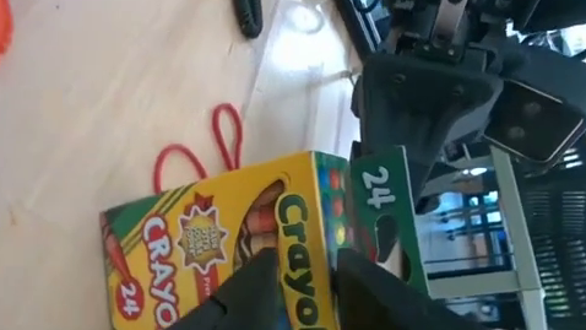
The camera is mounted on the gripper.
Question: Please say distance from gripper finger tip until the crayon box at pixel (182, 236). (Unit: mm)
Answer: 47 millimeters, roughly.

